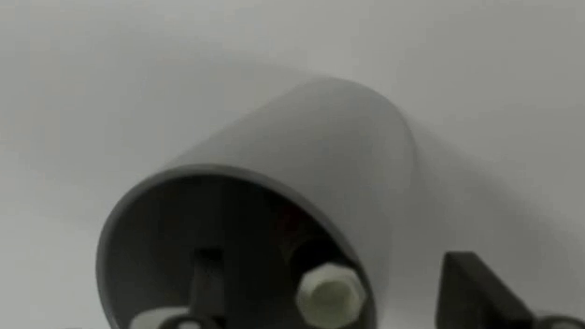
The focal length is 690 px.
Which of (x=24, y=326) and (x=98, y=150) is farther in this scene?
(x=24, y=326)

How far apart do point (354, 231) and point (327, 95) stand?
97 mm

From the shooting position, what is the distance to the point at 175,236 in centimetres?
24.5

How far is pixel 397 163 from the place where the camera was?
0.846ft

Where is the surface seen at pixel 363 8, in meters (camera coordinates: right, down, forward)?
(0.027, -0.061, 0.281)

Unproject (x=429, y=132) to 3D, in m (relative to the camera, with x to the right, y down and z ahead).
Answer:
(0.055, -0.013, 0.292)

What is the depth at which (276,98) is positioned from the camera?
29.6 centimetres

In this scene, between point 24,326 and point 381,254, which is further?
point 24,326

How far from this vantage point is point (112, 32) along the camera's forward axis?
313 millimetres

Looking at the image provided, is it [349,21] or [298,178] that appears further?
[349,21]

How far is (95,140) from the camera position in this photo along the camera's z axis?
0.337 metres

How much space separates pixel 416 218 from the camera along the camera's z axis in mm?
307

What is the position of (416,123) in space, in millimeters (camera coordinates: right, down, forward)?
(50, -16, 292)

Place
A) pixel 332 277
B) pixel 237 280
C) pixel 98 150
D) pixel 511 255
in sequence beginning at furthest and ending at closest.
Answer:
pixel 98 150, pixel 511 255, pixel 237 280, pixel 332 277

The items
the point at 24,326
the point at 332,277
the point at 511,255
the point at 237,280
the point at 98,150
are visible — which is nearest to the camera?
the point at 332,277

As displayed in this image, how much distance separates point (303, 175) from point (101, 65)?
0.565 ft

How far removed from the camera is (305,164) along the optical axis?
19.2 centimetres

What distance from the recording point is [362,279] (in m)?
0.174

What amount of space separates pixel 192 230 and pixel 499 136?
12.7 cm

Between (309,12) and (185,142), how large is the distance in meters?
0.085

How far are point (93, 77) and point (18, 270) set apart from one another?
13.8cm

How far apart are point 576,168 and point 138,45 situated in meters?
0.191

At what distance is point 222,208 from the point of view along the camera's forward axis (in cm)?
28.0
